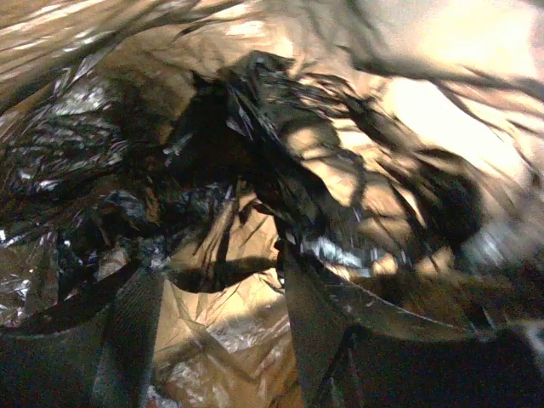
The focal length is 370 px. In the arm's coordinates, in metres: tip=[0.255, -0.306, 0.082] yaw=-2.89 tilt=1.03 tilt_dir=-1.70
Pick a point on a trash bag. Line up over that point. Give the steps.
Trash bag: pixel (44, 178)
Where the gripper would land: (224, 251)
Error right in the image ≈ -0.064 m
Error up in the image ≈ 0.029 m
Image right, in the arm's axes = (cos(yaw), sin(yaw)) = (cos(-2.89), sin(-2.89)) = (-0.969, -0.249)
Image up, in the arm's axes = (-sin(yaw), cos(yaw)) = (0.249, -0.969)
Move = error right × image right + error up × image up = -0.064 × (-0.969, -0.249) + 0.029 × (0.249, -0.969) = (0.069, -0.012) m
Target = tip + move = (0.255, -0.306) + (0.069, -0.012) = (0.324, -0.318) m
Distance to move = √(0.069² + (-0.012)²) = 0.070 m
Lined up to begin with (within 0.02 m)? 0.070 ≥ 0.02, so no
